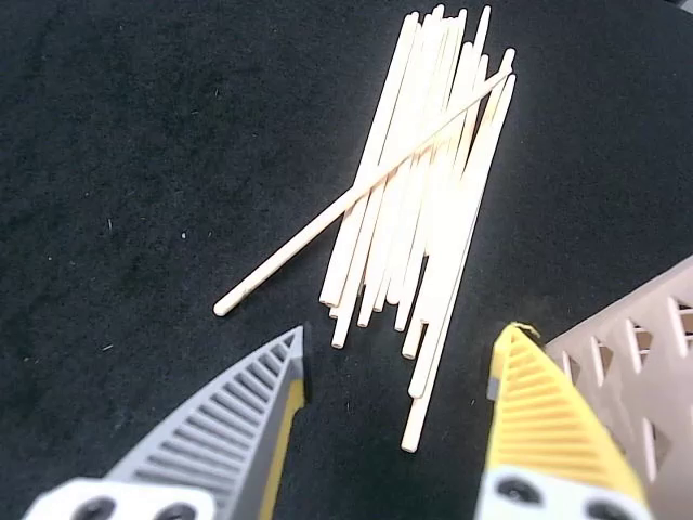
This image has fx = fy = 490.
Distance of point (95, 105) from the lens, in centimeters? It's 23.2cm away.
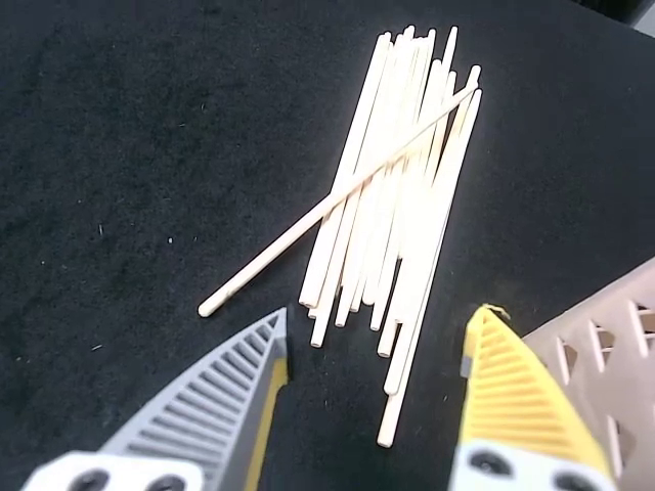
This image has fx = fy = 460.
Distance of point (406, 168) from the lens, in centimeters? It's 24.2cm away.
